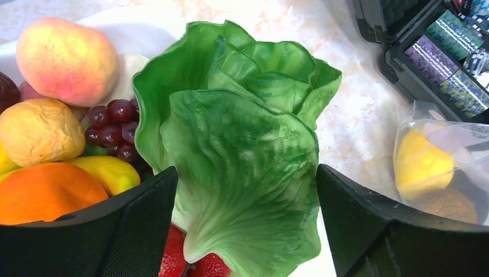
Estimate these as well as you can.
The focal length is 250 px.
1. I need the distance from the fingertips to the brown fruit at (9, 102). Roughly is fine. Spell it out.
Twenty-four centimetres
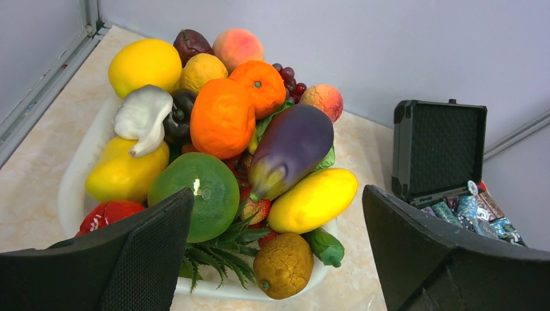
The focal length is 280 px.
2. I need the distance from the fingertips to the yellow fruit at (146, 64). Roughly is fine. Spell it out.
Twenty-three centimetres
